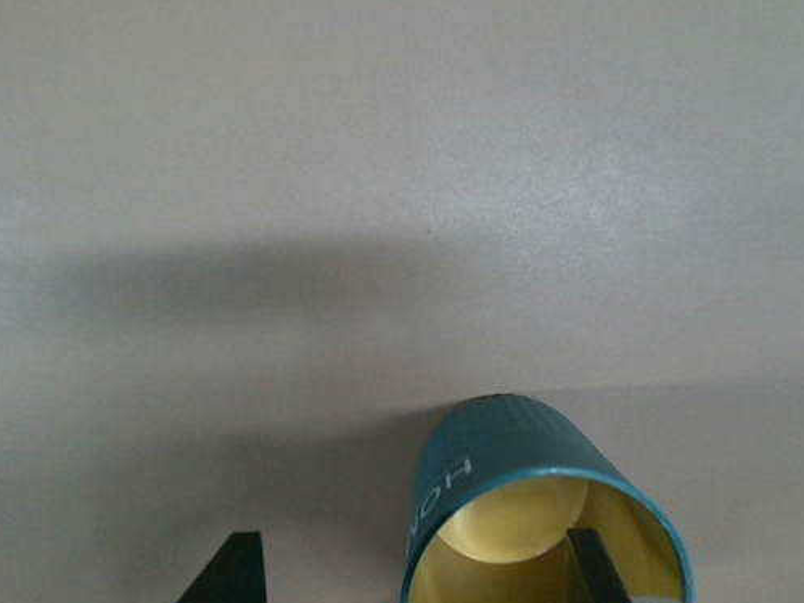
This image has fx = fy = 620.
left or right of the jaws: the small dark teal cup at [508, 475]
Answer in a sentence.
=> To reach the small dark teal cup at [508, 475], the hand has to go right.
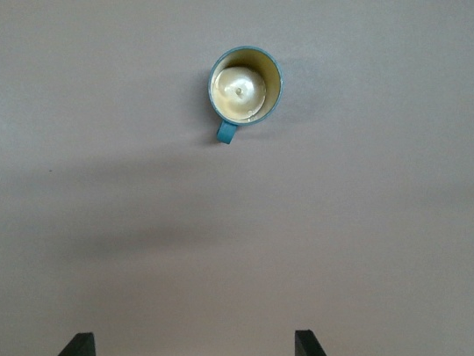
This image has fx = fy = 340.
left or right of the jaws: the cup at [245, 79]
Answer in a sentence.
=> To reach the cup at [245, 79], the hand has to go right.
